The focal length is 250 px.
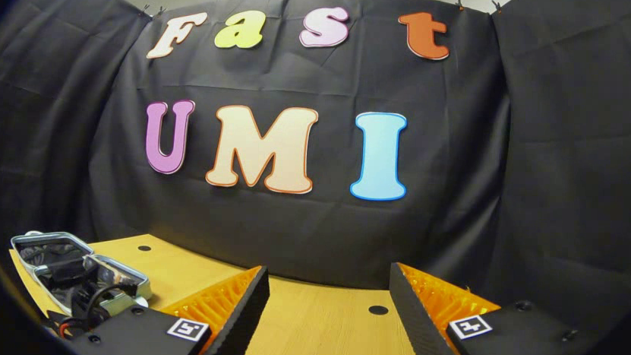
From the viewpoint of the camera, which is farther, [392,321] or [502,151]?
[502,151]

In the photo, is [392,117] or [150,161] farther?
[150,161]

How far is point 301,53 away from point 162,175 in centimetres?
74.8

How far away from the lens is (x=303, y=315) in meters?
0.56

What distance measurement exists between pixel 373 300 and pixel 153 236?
937mm

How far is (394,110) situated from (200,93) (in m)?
0.71

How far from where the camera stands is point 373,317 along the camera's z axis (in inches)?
22.31

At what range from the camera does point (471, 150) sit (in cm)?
68.3

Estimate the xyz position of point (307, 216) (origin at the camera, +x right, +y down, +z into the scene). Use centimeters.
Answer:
(-2.5, 13.8, 75.5)

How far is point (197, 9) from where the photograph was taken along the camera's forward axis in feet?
2.82

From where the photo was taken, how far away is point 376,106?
74.3 centimetres

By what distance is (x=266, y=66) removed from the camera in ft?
2.61

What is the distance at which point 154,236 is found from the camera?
0.87 metres

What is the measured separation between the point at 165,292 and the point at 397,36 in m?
1.24

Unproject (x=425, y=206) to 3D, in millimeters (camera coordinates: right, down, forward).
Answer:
(344, 108, 706)

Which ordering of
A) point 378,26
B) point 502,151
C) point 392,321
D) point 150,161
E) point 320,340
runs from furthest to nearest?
1. point 150,161
2. point 378,26
3. point 502,151
4. point 392,321
5. point 320,340

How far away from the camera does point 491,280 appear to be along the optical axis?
0.63 metres

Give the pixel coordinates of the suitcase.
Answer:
(46,249)
